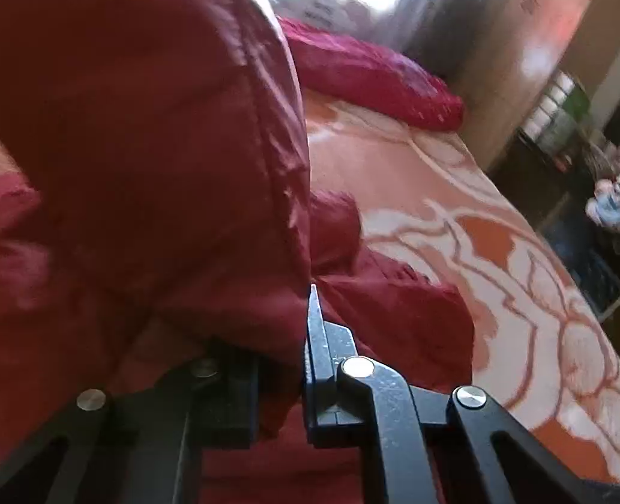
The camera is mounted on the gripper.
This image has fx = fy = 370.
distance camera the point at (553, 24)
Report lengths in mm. 1498 millimetres
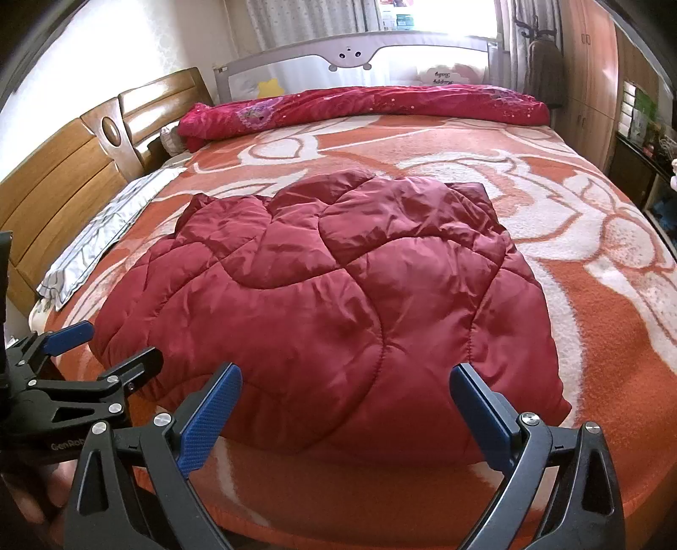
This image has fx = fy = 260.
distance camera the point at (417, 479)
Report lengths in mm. 165 millimetres
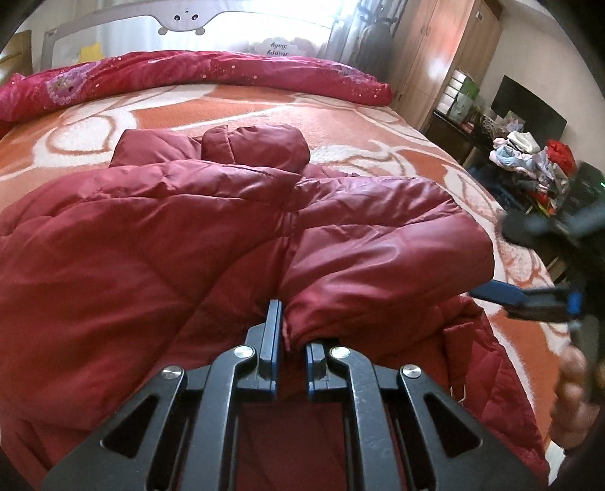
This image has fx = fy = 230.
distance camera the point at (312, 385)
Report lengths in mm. 64 millimetres
